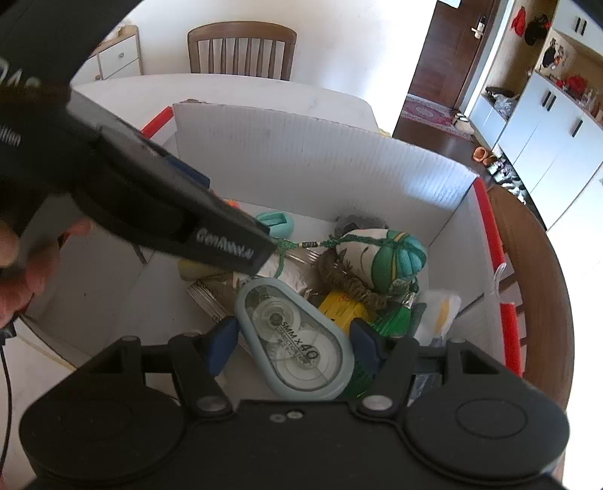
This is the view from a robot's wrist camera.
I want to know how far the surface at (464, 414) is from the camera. Roughly 2 inches.
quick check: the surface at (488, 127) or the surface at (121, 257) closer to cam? The surface at (121, 257).
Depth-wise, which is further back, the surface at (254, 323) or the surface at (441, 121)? The surface at (441, 121).
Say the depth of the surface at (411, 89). Roughly 92 inches.
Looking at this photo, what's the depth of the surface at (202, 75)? Roughly 19 inches.
